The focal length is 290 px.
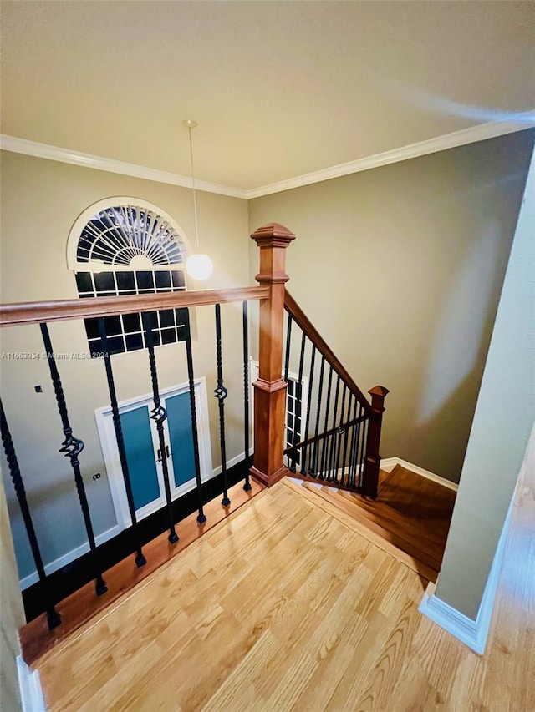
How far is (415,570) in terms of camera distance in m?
1.20

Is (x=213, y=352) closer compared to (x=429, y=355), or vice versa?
(x=429, y=355)

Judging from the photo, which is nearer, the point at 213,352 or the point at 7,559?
the point at 7,559

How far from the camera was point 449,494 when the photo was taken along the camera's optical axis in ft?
9.69

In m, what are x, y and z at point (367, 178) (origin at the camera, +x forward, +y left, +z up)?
(3.09, -1.07, 1.91)

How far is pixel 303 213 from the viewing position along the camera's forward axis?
12.3ft

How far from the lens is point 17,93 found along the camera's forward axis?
6.07ft

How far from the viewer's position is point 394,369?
3.22 metres

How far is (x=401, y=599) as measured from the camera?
3.63 ft

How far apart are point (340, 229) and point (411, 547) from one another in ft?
10.4

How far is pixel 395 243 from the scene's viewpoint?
2.99 m

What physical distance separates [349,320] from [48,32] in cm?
319

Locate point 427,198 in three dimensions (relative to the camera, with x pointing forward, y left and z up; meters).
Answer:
(2.72, -1.51, 1.49)

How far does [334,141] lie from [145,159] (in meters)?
1.94

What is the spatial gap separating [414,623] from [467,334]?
237 centimetres

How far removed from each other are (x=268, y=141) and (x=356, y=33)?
1.33m

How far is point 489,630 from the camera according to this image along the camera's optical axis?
1102 millimetres

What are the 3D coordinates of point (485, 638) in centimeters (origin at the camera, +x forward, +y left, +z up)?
(106, -80, -104)

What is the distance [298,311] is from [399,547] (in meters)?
1.19

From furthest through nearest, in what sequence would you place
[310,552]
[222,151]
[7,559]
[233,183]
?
[233,183], [222,151], [310,552], [7,559]

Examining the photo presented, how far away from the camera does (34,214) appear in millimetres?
2768

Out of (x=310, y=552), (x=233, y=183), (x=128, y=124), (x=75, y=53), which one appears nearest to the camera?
(x=310, y=552)

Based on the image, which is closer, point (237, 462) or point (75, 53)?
point (75, 53)
